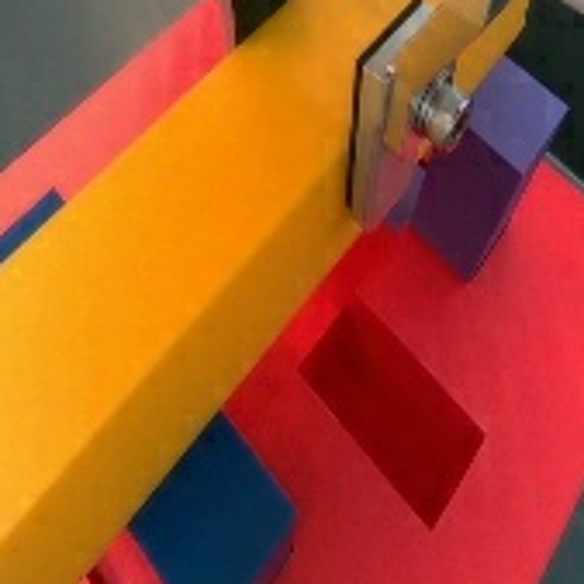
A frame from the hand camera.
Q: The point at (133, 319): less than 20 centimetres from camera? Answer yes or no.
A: yes
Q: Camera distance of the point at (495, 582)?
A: 17.8 centimetres, roughly.
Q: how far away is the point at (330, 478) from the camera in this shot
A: The point at (330, 478) sits about 18.7 centimetres away.
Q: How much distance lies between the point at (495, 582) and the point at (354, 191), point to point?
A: Roughly 11.4 centimetres.
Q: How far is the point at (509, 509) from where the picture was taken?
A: 18.6 centimetres or so.
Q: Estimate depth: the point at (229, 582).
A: 12.6 centimetres.
